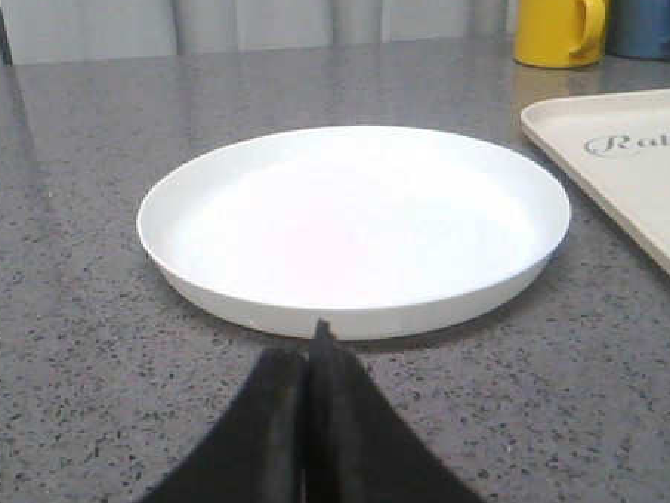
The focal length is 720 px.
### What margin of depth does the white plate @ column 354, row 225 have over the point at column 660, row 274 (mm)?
45 mm

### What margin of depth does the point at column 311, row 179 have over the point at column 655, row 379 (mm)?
148 mm

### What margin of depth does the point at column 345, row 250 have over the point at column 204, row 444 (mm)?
229 mm

